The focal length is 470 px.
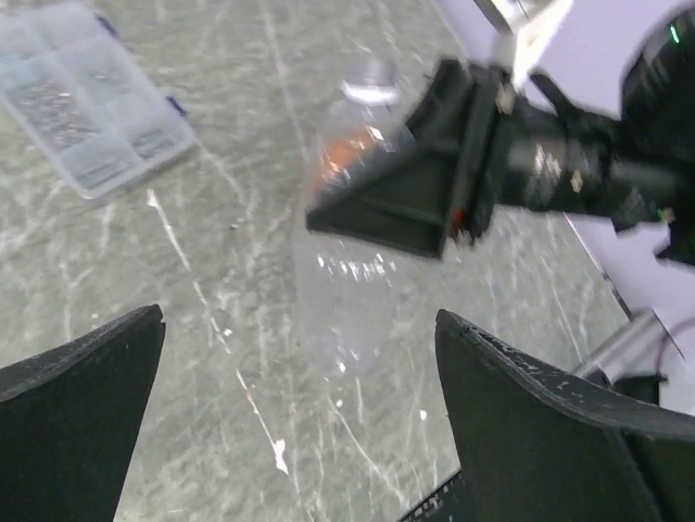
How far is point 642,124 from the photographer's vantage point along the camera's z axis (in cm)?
24.0

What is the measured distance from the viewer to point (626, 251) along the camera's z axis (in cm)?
79.9

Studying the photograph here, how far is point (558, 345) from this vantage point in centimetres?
68.4

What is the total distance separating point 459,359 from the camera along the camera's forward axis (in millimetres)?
125

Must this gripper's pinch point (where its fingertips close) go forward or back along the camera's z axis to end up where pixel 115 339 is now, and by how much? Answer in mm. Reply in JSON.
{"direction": "back", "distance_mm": 38}

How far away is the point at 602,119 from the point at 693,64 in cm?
5.4

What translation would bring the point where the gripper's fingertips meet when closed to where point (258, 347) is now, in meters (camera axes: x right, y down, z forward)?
(-0.078, 0.073, 0.341)

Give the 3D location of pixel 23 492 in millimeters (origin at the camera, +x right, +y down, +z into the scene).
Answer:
(-55, 40, 76)

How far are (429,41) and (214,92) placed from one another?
1.336ft

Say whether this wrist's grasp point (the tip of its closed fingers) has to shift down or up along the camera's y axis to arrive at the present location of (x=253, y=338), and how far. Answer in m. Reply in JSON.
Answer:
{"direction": "down", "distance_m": 0.064}

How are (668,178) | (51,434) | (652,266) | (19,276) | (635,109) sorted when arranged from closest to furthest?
(51,434), (635,109), (668,178), (19,276), (652,266)

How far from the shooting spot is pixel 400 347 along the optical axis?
565mm

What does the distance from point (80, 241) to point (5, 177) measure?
9.5cm

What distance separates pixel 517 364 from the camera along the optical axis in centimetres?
10.0

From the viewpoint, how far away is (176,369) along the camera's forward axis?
445mm

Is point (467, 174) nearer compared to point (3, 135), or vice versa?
point (467, 174)

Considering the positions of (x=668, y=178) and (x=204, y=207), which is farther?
(x=204, y=207)

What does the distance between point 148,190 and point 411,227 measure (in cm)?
34.0

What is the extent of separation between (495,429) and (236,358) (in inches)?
16.00

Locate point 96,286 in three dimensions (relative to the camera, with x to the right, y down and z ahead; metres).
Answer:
(-0.244, 0.025, 0.437)

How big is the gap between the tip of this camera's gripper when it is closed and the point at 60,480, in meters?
0.08

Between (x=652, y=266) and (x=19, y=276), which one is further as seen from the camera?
(x=652, y=266)

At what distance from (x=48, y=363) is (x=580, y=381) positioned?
4.17 inches

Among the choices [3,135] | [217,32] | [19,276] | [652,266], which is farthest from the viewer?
[652,266]

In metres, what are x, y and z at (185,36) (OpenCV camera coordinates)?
(-0.208, -0.286, 0.584)

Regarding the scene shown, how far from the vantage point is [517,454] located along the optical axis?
8.9cm

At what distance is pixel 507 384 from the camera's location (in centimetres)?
9.5
